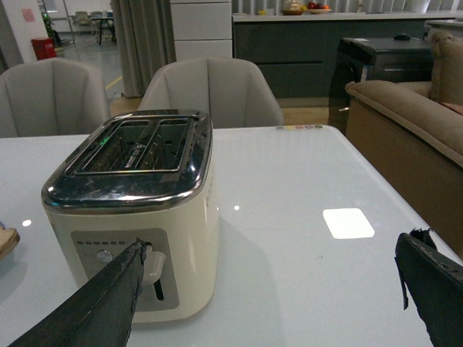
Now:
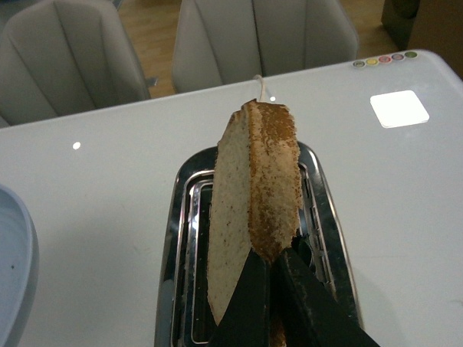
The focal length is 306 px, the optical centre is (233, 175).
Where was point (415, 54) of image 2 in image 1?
[321, 127]
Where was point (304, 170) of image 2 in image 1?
[198, 119]
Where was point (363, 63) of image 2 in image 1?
[283, 128]
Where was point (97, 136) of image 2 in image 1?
[56, 150]
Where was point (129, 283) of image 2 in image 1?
[44, 241]
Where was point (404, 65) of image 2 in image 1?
[312, 131]
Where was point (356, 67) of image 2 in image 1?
[278, 129]
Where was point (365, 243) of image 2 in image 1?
[258, 223]
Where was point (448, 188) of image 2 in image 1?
[329, 196]
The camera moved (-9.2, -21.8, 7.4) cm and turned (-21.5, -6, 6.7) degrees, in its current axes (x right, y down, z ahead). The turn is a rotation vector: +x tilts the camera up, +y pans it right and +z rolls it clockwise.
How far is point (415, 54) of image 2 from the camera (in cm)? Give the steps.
Same point in image 1: (321, 127)
Lens distortion: small
Without the rotation = (321, 127) rotated by (21.5, 6, -6.7) degrees = (359, -24)
Disparity in y = -24 - 54 = -78 px
Pixels from centre = -24 - 175 = -199 px
Depth = (focal length × move down - pixels from centre × move ahead) / disparity = (306 × (-21.8) - (-199) × 7.4) / (-78) = (-6670.8 - (-1472.6)) / (-78) = -5198.2 / (-78) = 66.6 cm
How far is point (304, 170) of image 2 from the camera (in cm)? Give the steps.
Same point in image 1: (198, 119)
Lens distortion: small
Without the rotation = (198, 119) rotated by (21.5, 6, -6.7) degrees = (213, -10)
Disparity in y = -10 - 170 = -180 px
Pixels from centre = -10 - 175 = -185 px
Depth = (focal length × move down - pixels from centre × move ahead) / disparity = (306 × (-21.8) - (-185) × 7.4) / (-180) = (-6670.8 - (-1369)) / (-180) = -5301.8 / (-180) = 29.5 cm
